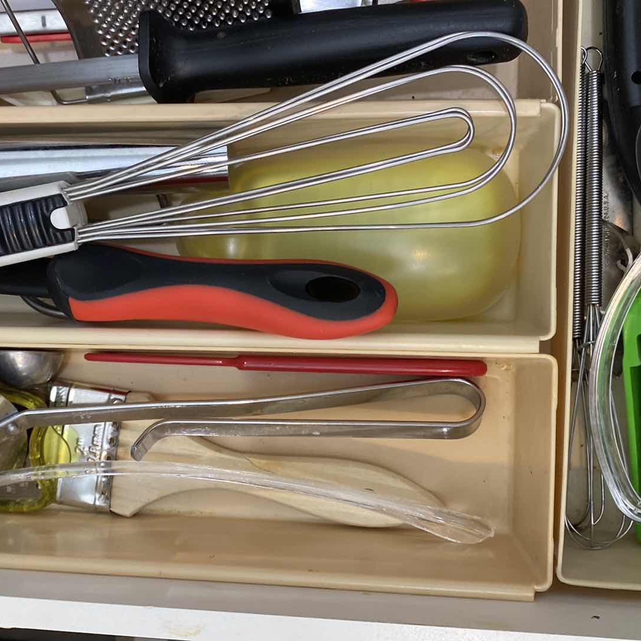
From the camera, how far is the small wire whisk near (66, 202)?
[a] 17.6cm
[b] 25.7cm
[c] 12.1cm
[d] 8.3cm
[b] 25.7cm
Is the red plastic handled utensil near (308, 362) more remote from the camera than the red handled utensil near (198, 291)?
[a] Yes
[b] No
[a] Yes
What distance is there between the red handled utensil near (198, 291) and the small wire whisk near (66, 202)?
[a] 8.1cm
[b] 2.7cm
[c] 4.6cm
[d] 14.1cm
[c] 4.6cm
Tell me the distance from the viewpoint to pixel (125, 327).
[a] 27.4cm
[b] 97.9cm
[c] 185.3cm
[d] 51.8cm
[a] 27.4cm
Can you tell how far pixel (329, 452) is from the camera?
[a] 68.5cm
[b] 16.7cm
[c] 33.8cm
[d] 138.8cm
[c] 33.8cm
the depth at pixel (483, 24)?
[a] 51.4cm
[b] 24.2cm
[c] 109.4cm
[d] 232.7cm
[b] 24.2cm
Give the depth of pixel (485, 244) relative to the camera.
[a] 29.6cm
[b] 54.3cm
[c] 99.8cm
[a] 29.6cm
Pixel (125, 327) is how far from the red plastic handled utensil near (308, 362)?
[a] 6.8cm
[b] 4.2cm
[a] 6.8cm
